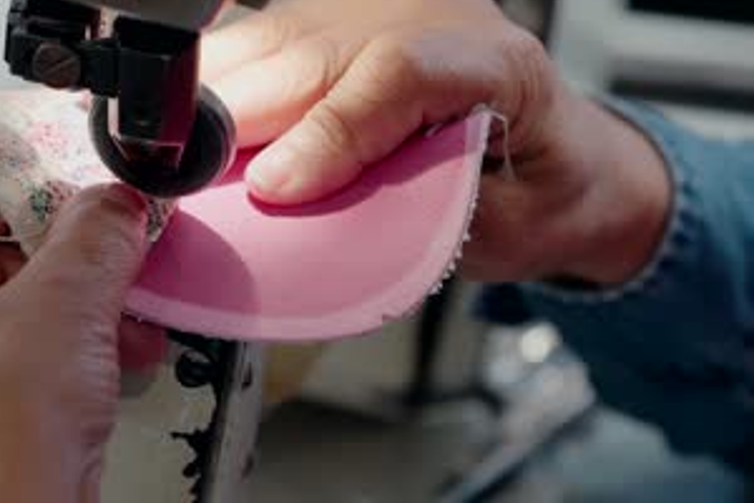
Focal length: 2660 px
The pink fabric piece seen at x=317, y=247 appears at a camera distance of 27 inches.
